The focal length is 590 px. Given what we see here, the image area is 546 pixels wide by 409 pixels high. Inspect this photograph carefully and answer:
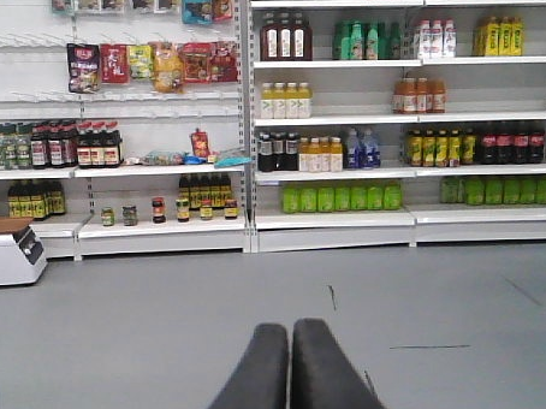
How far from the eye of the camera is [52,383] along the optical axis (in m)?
1.97

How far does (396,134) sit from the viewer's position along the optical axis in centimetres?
353.1

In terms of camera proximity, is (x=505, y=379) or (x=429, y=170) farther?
(x=429, y=170)

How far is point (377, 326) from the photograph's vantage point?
2309 millimetres

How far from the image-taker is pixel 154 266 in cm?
304.0

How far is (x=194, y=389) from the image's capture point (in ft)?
6.22

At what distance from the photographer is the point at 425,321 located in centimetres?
234.9

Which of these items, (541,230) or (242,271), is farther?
(541,230)

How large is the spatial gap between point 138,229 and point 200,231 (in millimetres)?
333

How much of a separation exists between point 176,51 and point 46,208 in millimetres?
1137

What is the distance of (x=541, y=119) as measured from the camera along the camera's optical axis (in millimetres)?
3500

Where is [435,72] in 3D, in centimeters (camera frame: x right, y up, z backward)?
(94.3, 76.0, -343.3)

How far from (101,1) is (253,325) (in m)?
2.00

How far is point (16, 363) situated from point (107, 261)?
1.08 metres

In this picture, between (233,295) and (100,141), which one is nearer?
(233,295)

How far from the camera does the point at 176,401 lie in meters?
1.83

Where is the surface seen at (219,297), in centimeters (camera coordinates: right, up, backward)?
(-23.4, -41.2, -262.2)

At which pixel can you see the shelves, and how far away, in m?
(332, 219), 3.316 m
